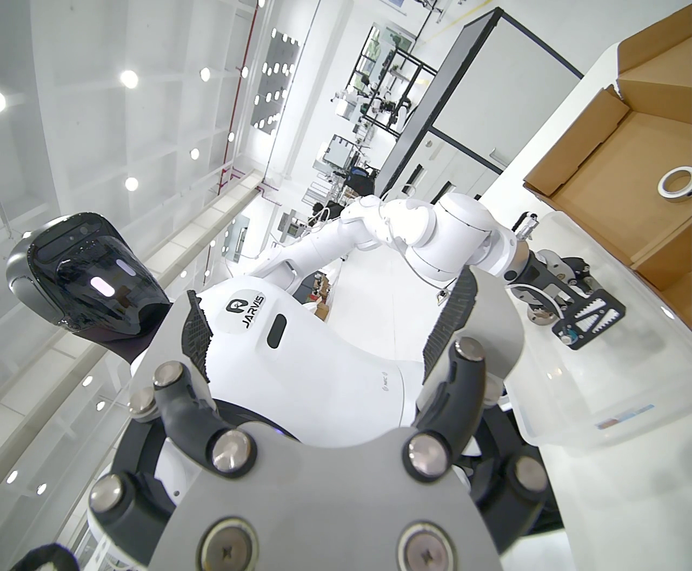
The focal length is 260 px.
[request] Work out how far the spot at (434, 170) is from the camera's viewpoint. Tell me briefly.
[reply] The estimated depth of the spot at (434, 170) from the camera is 93.8 cm.
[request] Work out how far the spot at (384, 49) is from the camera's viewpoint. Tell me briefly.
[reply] The estimated depth of the spot at (384, 49) from the camera is 415.8 cm.
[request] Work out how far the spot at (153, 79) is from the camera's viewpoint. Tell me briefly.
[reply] The estimated depth of the spot at (153, 79) from the camera is 355.7 cm.
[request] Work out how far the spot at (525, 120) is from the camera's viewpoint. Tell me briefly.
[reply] The estimated depth of the spot at (525, 120) from the camera is 80.7 cm.
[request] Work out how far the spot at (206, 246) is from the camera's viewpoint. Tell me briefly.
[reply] The estimated depth of the spot at (206, 246) from the camera is 555.6 cm.
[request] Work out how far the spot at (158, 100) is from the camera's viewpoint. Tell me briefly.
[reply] The estimated depth of the spot at (158, 100) from the camera is 379.5 cm.
